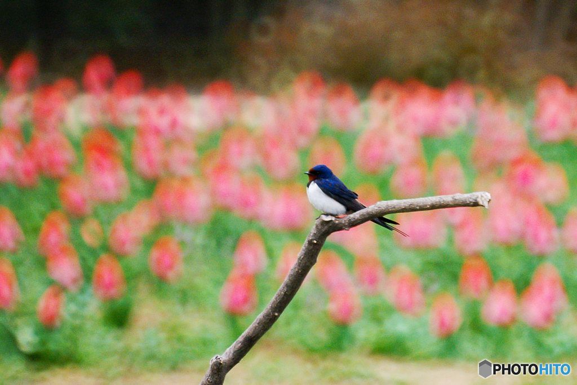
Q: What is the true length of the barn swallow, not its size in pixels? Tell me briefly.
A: Around 15.5 cm, longest side.
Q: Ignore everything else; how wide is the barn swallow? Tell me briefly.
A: About 4.4 cm across.
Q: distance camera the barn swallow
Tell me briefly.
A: Estimated at 119.3 cm.
